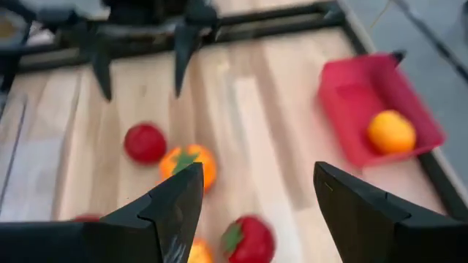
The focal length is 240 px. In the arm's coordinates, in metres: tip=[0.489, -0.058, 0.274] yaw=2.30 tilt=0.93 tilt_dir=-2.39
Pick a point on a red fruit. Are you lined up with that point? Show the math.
Red fruit: pixel (145, 141)
Where the gripper would land if lowered straight down: (252, 243)
Gap right in the image ≈ -0.157 m
Gap up in the image ≈ 0.142 m
Image right, in the arm's axes = (cos(yaw), sin(yaw)) = (cos(2.30), sin(2.30)) = (-0.666, 0.746)
Image up, in the arm's axes = (-sin(yaw), cos(yaw)) = (-0.746, -0.666)
Move = gap right × image right + gap up × image up = -0.157 × (-0.666, 0.746) + 0.142 × (-0.746, -0.666) = (-0.001, -0.212) m
New position = tip + move = (0.489, -0.058) + (-0.001, -0.212) = (0.488, -0.270) m
Length of the move = √((-0.001)² + (-0.212)²) = 0.212 m
Lined up (within 0.02 m)? 0.212 ≥ 0.02, so no
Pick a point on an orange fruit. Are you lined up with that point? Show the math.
Orange fruit: pixel (180, 157)
Where the gripper would land if lowered straight down: (252, 243)
Gap right in the image ≈ -0.098 m
Gap up in the image ≈ 0.113 m
Image right, in the arm's axes = (cos(yaw), sin(yaw)) = (cos(2.30), sin(2.30)) = (-0.666, 0.746)
Image up, in the arm's axes = (-sin(yaw), cos(yaw)) = (-0.746, -0.666)
Move = gap right × image right + gap up × image up = -0.098 × (-0.666, 0.746) + 0.113 × (-0.746, -0.666) = (-0.019, -0.148) m
New position = tip + move = (0.489, -0.058) + (-0.019, -0.148) = (0.470, -0.206) m
Length of the move = √((-0.019)² + (-0.148)²) = 0.149 m
Lined up (within 0.02 m)? 0.149 ≥ 0.02, so no
